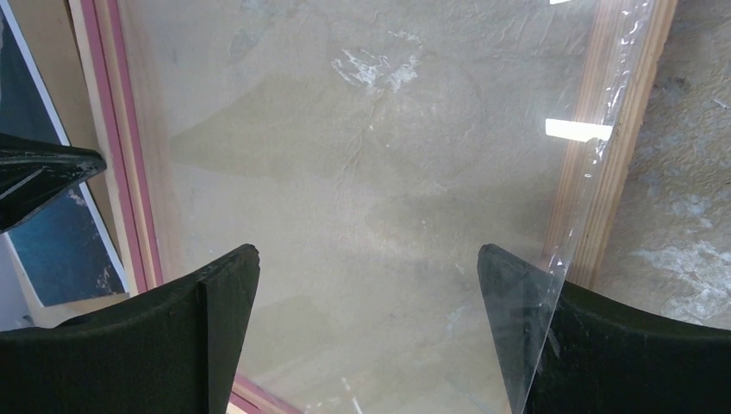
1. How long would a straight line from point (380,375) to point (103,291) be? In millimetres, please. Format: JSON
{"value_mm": 333}
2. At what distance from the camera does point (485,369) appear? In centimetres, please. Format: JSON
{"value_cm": 18.9}
